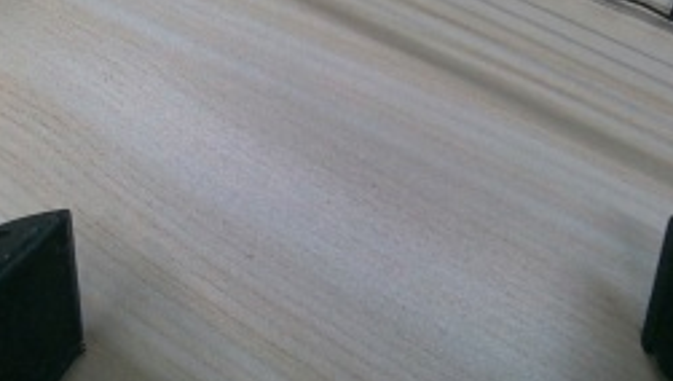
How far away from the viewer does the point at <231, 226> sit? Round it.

10 cm

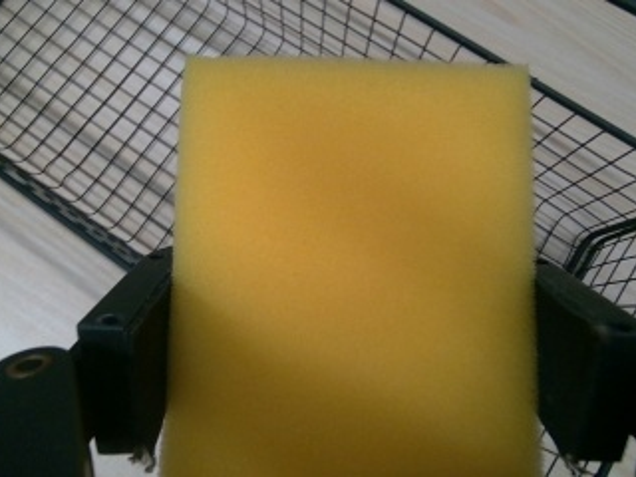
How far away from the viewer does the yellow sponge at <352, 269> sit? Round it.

8 cm

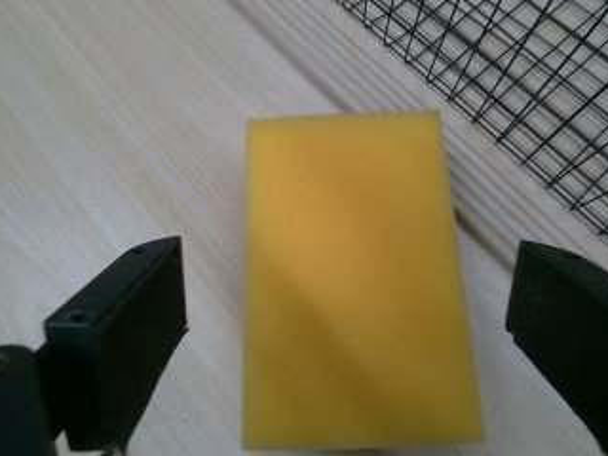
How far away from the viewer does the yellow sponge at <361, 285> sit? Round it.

13 cm

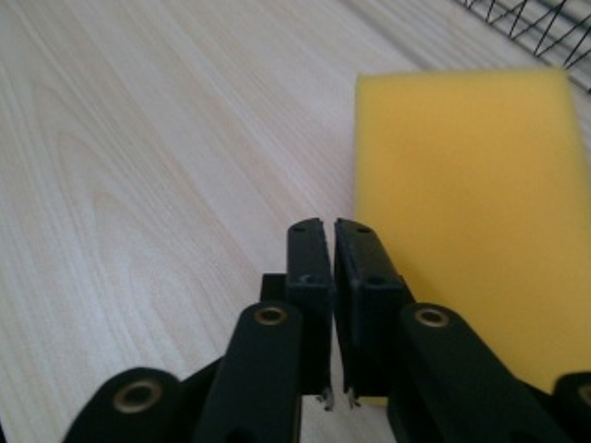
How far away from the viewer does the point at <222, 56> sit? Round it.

19 cm

